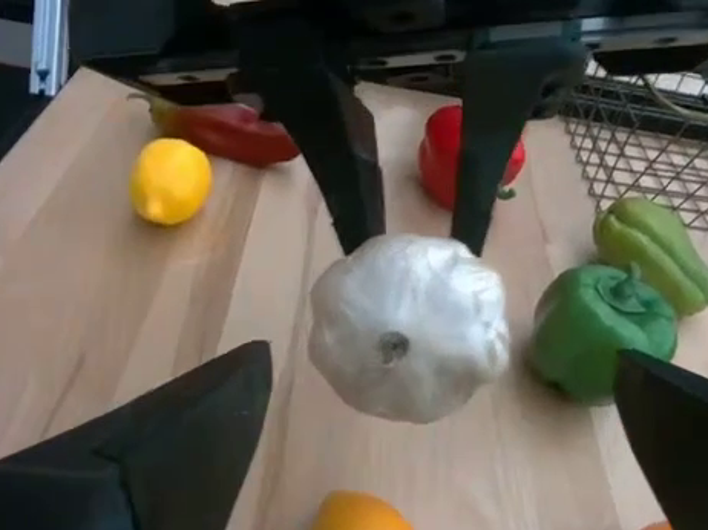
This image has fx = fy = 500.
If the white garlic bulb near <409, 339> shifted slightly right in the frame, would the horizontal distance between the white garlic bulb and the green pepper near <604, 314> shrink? yes
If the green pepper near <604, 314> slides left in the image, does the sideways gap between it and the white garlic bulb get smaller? yes
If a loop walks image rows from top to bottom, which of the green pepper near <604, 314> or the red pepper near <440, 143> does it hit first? the red pepper
